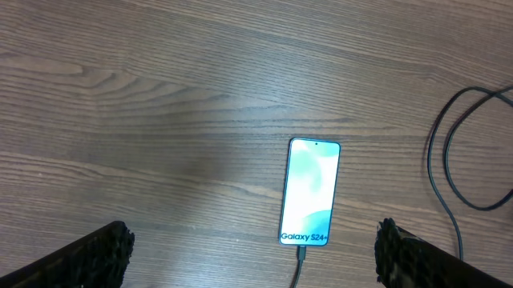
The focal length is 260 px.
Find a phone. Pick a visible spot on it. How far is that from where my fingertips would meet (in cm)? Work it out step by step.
Where the fingertips would meet: at (254, 236), depth ≈ 9.5 cm
Phone: at (314, 154), depth ≈ 37.3 cm
Ahead = object depth - fingertip depth = 37.3 - 9.5 = 27.8 cm
Right of the fingertips ≈ 8.3 cm
Down from the fingertips ≈ -1.9 cm
Distance = sqrt(ahead^2 + right^2 + down^2) = sqrt(27.8^2 + 8.3^2 + (-1.9)^2) = 29.1 cm
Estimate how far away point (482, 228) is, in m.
0.44
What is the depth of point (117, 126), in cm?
34.1
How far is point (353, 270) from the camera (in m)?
0.41
